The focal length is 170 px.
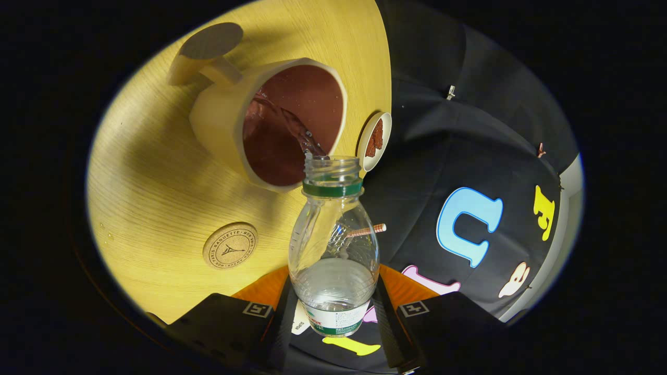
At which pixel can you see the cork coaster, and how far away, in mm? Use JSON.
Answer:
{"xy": [230, 245], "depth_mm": 198}

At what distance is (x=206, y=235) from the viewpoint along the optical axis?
152 mm

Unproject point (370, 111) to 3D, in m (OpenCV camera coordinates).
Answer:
(0.091, -0.268, 0.420)

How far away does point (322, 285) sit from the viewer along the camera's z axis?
0.292ft

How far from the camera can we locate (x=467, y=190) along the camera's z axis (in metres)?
0.528

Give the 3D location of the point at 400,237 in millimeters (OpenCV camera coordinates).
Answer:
(216, 169, 544)

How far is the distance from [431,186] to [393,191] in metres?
0.150

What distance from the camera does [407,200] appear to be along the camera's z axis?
1.917 ft

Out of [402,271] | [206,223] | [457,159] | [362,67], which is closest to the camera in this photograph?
[206,223]

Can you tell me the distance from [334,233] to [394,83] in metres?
0.989

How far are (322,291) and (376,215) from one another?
0.525m

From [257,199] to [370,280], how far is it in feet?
0.624

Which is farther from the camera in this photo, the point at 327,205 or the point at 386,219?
the point at 386,219

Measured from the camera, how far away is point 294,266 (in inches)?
3.77

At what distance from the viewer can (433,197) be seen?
0.560m

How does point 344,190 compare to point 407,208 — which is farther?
point 407,208

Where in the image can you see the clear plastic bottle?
(333, 245)

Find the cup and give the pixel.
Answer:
(224, 114)

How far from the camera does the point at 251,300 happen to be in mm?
74

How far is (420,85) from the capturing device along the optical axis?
63.9 cm
